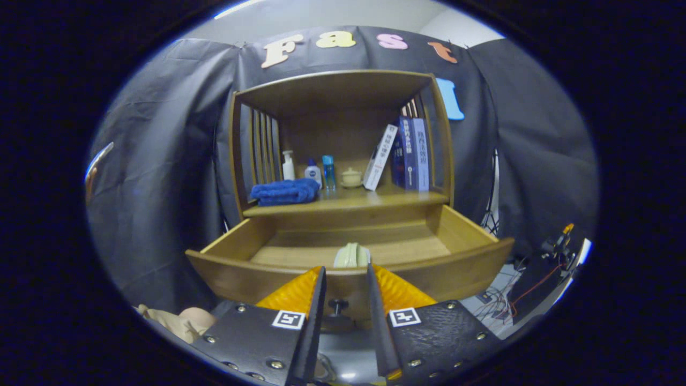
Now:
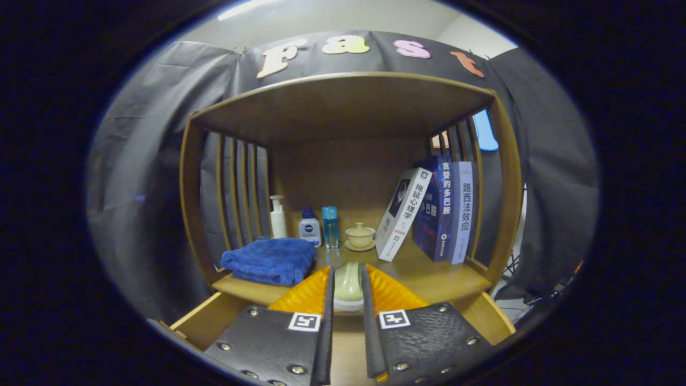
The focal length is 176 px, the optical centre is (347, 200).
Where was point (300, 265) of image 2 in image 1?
[311, 185]
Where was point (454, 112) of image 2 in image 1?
[411, 89]
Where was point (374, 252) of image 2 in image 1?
[362, 186]
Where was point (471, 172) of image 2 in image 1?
[423, 125]
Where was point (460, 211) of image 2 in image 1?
[418, 150]
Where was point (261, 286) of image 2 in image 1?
[282, 206]
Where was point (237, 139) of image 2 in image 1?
[260, 112]
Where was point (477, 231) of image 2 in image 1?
[432, 164]
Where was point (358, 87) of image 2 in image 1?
[346, 77]
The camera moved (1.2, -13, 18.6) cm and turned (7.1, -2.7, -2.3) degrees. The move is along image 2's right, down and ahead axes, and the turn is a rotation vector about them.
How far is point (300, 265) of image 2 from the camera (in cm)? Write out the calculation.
In image 1: (311, 185)
Lens distortion: too large to triangulate
Depth by eye ≈ 30.5 cm
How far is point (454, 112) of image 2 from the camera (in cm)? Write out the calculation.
In image 1: (411, 89)
Lens distortion: too large to triangulate
Depth by eye ≈ 28.0 cm
